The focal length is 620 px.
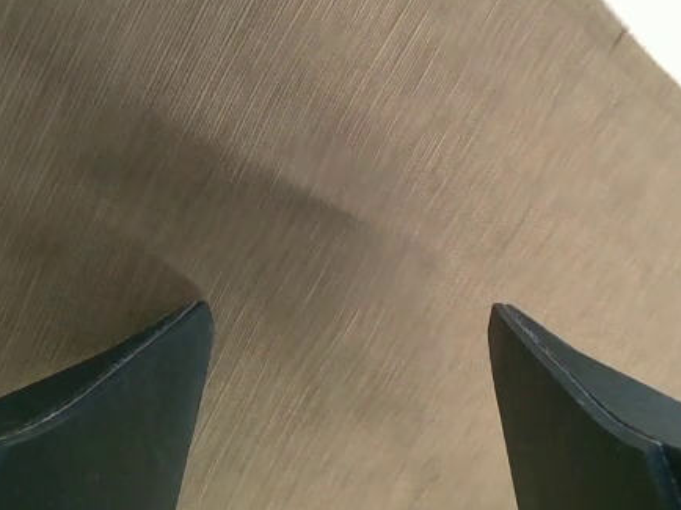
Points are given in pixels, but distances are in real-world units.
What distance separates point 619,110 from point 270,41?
0.120 m

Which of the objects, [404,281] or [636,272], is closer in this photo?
[404,281]

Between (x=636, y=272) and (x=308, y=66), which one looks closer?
(x=308, y=66)

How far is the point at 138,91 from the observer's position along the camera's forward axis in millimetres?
129

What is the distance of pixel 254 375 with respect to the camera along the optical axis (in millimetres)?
169

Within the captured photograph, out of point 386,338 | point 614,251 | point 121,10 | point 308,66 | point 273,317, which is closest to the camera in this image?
point 121,10

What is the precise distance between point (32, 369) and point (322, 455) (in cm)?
8.9

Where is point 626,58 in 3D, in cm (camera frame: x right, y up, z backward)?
(9.0, 6.2, -18.6)

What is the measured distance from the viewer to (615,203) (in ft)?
0.688

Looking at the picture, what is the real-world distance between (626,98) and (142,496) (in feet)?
0.585

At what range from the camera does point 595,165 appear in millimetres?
198

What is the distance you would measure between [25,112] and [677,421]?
12.4 cm

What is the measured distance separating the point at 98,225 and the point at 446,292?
102 mm

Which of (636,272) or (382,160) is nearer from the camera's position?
(382,160)

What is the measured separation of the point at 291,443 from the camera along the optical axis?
18.4 centimetres

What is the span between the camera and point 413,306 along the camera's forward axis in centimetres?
18.5

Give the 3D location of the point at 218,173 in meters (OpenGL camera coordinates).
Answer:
(-0.028, 0.019, -0.143)

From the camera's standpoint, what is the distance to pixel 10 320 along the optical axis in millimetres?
135

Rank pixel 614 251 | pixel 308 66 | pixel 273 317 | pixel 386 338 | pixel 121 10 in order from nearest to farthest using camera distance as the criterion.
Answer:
pixel 121 10
pixel 308 66
pixel 273 317
pixel 386 338
pixel 614 251

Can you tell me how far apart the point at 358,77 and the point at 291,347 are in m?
0.074

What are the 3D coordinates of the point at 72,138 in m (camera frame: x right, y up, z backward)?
(-0.054, 0.024, -0.127)

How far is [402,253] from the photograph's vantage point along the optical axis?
17.6 cm

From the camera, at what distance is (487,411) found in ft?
0.722
